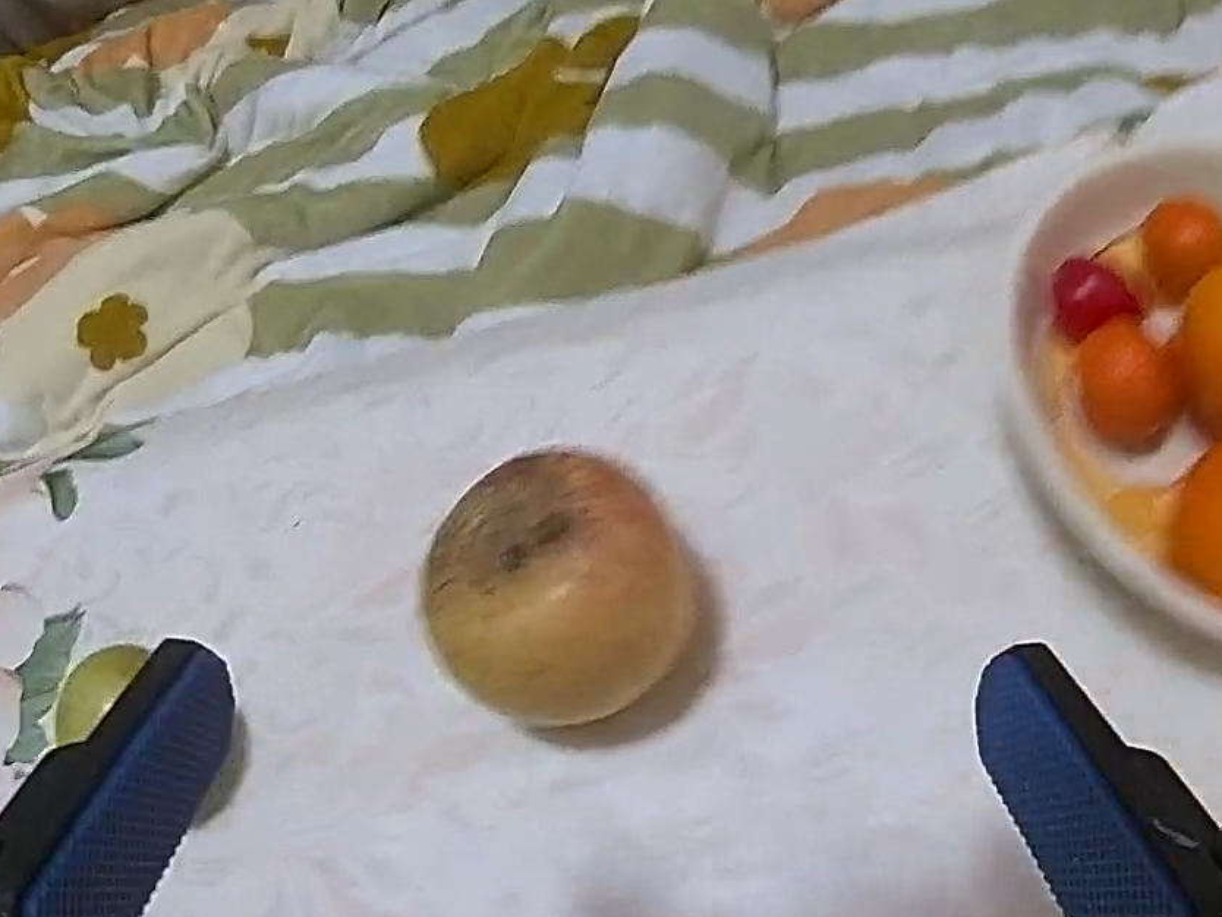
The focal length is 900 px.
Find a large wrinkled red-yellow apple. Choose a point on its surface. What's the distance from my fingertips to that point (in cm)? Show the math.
Where the fingertips would meet: at (604, 651), depth ≈ 12.9 cm
Large wrinkled red-yellow apple: at (558, 580), depth ≈ 20.8 cm
Ahead = object depth - fingertip depth = 20.8 - 12.9 = 7.9 cm
Right of the fingertips ≈ -1.0 cm
Down from the fingertips ≈ 0.5 cm
Straight-line distance = sqrt(ahead^2 + right^2 + down^2) = sqrt(7.9^2 + (-1.0)^2 + 0.5^2) = 8.0 cm
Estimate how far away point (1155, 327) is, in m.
0.265
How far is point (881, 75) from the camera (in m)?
0.675
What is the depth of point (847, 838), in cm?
20.9
